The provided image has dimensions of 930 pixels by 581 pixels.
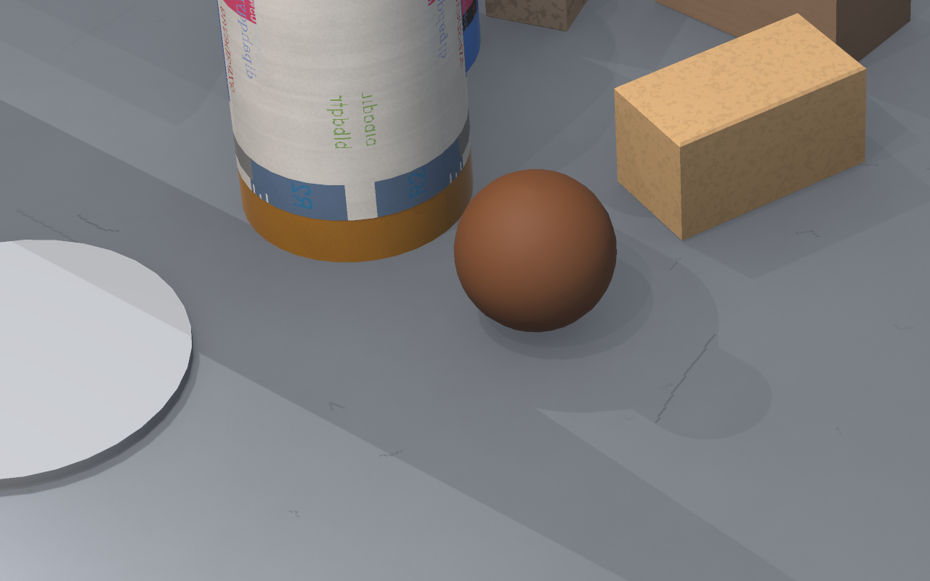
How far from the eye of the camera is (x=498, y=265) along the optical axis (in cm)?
94.6

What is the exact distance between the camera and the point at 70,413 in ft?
3.123

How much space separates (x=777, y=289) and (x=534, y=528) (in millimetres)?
114

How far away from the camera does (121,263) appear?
1.000m

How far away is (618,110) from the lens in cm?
100.3

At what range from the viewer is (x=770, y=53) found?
1008 mm

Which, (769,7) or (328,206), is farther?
(769,7)

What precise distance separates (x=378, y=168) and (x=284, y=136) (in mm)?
27

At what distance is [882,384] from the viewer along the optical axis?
3.112 ft

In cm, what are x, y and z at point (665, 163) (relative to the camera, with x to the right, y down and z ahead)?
(5.5, -3.5, 99.0)

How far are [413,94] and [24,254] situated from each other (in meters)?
0.123

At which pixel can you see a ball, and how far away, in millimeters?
(535, 250), 943 millimeters

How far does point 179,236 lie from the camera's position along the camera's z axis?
3.329 ft

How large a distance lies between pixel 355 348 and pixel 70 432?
0.082 m

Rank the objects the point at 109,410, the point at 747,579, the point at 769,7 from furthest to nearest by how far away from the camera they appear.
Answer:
1. the point at 769,7
2. the point at 109,410
3. the point at 747,579

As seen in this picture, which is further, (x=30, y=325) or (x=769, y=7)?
(x=769, y=7)

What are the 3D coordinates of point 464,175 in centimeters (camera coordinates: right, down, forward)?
(0.0, -3.2, 101.0)

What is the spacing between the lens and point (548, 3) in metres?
1.076
